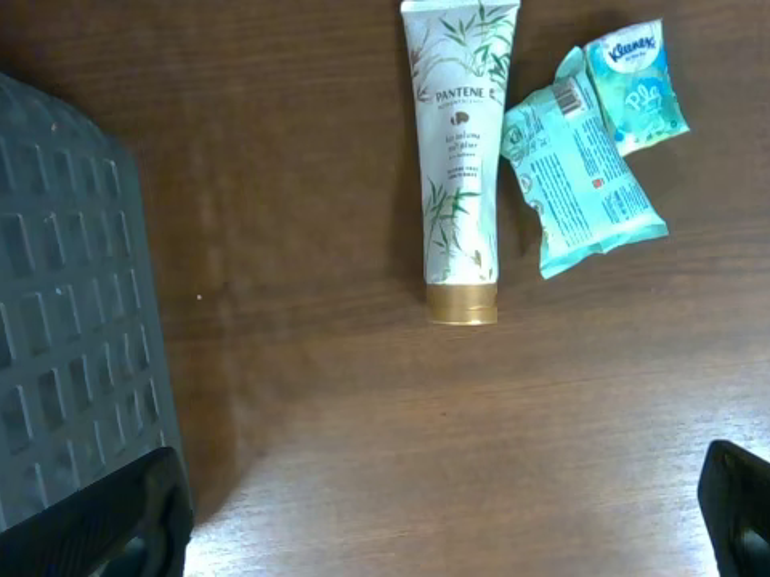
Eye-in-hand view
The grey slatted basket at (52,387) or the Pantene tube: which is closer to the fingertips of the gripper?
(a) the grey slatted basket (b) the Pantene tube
a
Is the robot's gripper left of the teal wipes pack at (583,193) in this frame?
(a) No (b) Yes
b
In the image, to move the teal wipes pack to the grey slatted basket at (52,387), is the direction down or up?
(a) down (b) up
a
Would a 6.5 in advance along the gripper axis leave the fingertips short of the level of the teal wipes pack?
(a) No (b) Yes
b
